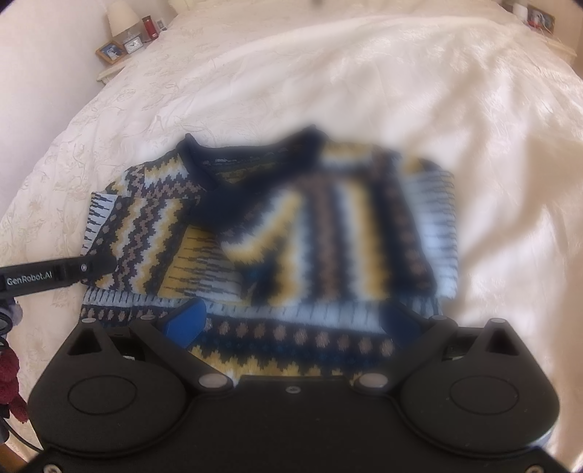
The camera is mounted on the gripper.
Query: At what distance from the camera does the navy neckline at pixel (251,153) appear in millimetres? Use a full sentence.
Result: The z-distance from the camera to the navy neckline at pixel (251,153) is 316 mm.
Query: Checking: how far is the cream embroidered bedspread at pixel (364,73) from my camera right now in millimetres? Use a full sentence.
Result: From where the picture was taken, the cream embroidered bedspread at pixel (364,73) is about 361 mm away.
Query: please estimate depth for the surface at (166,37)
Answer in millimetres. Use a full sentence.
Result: Measured from the camera, the surface at (166,37) is 763 mm away.
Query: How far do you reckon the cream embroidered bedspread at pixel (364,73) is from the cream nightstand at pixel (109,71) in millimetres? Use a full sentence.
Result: The distance separating the cream embroidered bedspread at pixel (364,73) and the cream nightstand at pixel (109,71) is roughly 1644 mm.
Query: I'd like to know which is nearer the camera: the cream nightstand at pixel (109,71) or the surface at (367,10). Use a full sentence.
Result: Comparing the cream nightstand at pixel (109,71) and the surface at (367,10), the smaller distance from the camera belongs to the surface at (367,10).
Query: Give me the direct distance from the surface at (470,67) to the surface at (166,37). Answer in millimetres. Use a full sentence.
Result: As the crow flies, the surface at (470,67) to the surface at (166,37) is 1046 mm.
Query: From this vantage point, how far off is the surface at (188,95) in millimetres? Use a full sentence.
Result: The surface at (188,95) lies at roughly 431 mm from the camera.
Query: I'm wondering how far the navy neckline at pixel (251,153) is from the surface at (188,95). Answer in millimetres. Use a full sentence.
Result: In the real scene, the surface at (188,95) and the navy neckline at pixel (251,153) are separated by 251 mm, point to point.
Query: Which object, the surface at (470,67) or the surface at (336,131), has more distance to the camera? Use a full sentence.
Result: Of the pair the surface at (470,67) and the surface at (336,131), the one farther out is the surface at (470,67).
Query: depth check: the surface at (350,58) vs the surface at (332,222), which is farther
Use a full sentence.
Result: In terms of distance to the camera, between the surface at (350,58) and the surface at (332,222) the larger belongs to the surface at (350,58).
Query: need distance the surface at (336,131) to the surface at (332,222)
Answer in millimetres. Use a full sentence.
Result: Going straight from the surface at (336,131) to the surface at (332,222) covers 134 mm.
